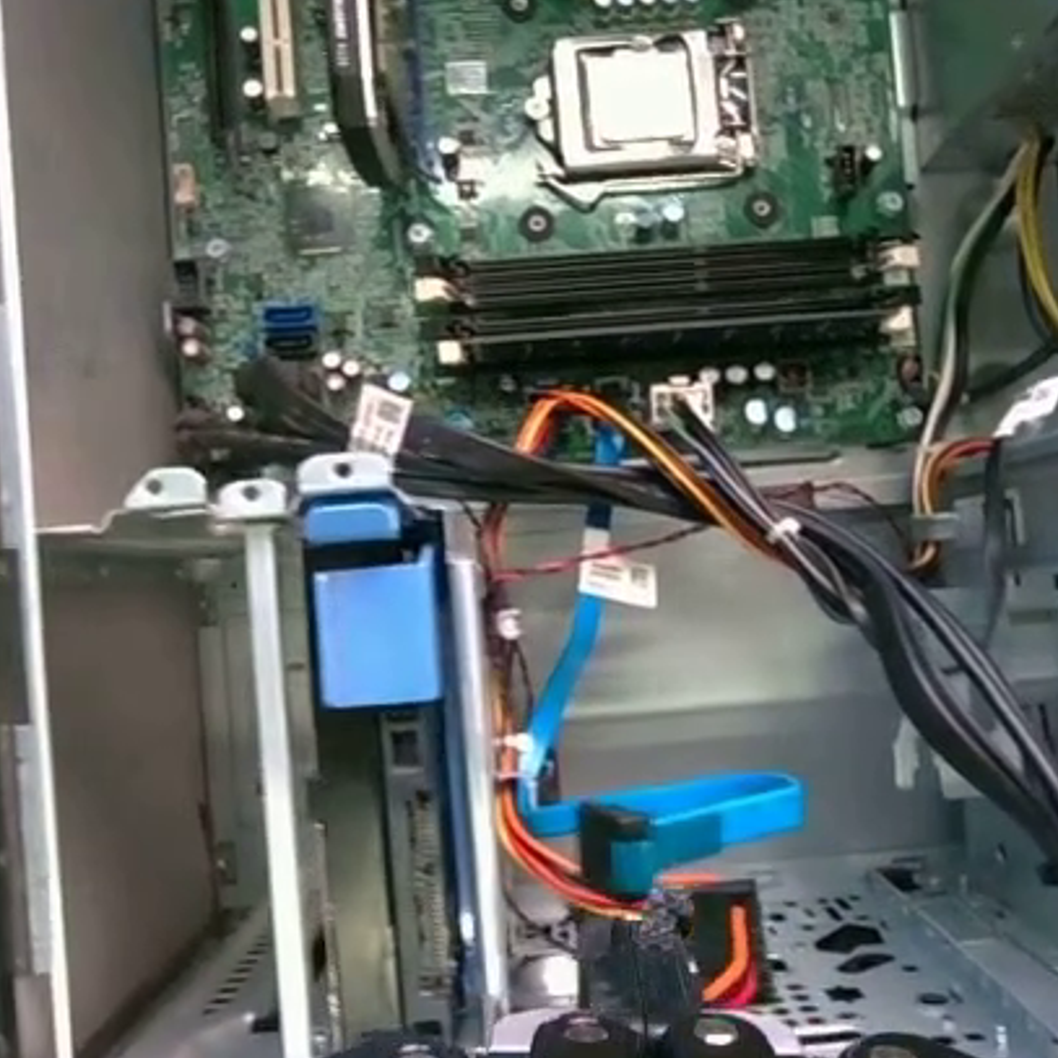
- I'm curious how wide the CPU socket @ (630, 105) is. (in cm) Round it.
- 5 cm
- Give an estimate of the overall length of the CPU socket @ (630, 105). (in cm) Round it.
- 7 cm
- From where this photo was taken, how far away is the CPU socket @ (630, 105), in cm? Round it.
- 34 cm
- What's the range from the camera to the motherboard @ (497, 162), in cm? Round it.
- 34 cm
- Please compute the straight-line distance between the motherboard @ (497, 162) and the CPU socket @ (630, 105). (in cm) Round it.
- 5 cm
